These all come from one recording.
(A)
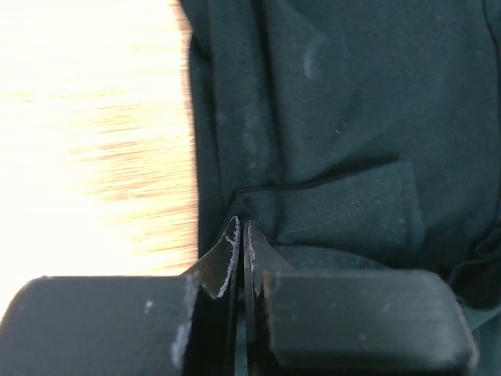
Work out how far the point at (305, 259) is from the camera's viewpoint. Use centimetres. 16.5 centimetres.
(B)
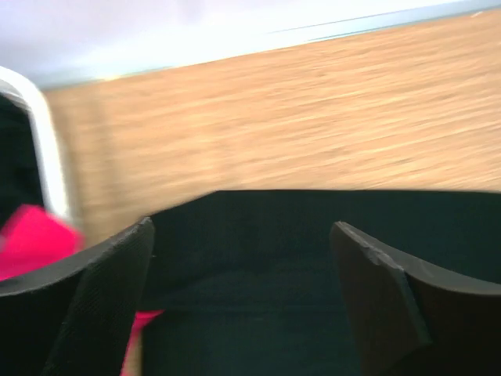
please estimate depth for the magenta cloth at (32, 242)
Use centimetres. 23.5 centimetres.
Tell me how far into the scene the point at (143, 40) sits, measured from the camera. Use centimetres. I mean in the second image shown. 39.1 centimetres.
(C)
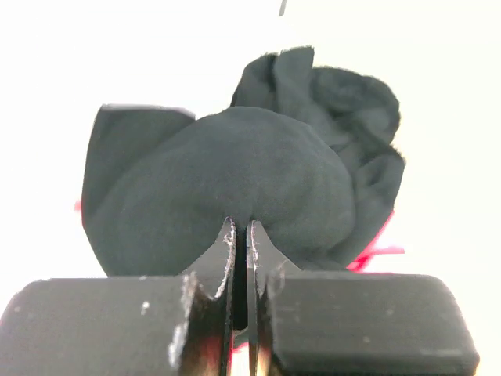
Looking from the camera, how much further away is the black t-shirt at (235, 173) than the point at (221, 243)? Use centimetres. 5.3 centimetres.
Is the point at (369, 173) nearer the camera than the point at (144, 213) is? No.
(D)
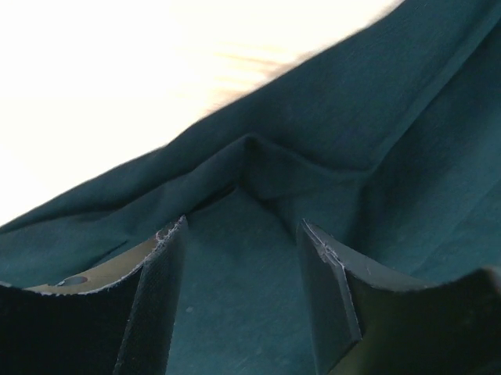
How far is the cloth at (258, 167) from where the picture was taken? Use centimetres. 14.9 centimetres.
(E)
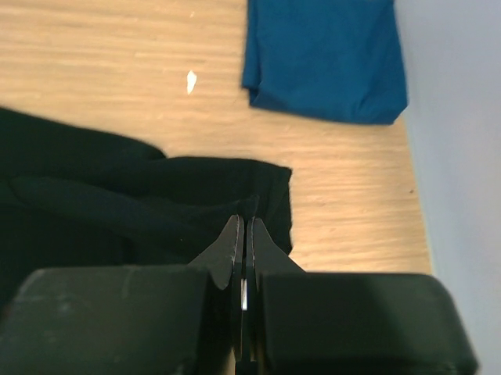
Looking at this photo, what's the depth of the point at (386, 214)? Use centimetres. 39.9 centimetres.
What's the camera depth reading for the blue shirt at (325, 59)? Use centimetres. 40.3 centimetres.
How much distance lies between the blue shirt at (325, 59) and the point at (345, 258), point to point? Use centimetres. 25.8 centimetres.
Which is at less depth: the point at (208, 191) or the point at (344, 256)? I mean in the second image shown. The point at (344, 256).
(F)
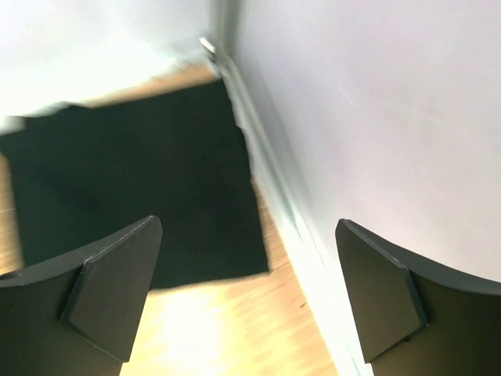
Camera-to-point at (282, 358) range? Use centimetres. 39.1 centimetres.
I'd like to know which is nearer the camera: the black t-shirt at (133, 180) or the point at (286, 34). The point at (286, 34).
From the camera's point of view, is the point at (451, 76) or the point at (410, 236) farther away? The point at (410, 236).
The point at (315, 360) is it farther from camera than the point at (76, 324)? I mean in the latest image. Yes.
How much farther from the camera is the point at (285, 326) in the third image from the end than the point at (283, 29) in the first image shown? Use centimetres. 2.7 centimetres.
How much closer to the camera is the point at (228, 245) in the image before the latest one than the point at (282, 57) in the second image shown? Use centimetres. 30.7 centimetres.
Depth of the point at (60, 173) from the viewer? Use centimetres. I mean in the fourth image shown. 16.8 centimetres.
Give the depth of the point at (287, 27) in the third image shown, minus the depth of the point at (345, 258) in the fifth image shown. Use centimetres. 5.8 centimetres.
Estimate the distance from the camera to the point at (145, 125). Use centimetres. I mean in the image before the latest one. 35.7 centimetres.
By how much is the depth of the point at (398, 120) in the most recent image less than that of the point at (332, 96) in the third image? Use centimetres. 20.4 centimetres.
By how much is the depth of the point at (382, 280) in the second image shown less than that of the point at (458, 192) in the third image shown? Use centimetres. 34.8 centimetres.
